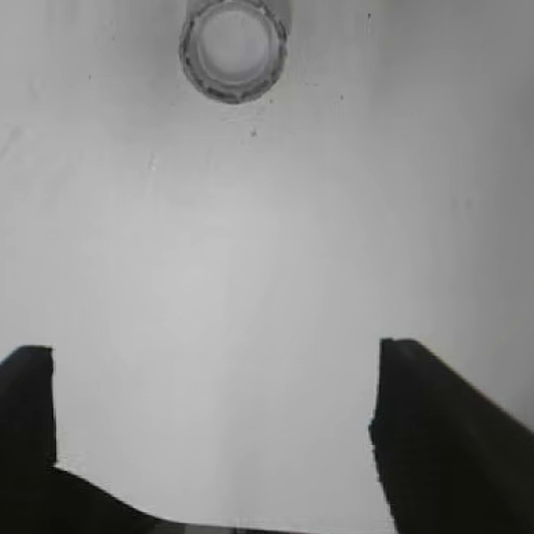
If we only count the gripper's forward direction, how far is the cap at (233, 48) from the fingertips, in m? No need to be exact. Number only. 0.10
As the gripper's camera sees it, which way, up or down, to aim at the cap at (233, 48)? up
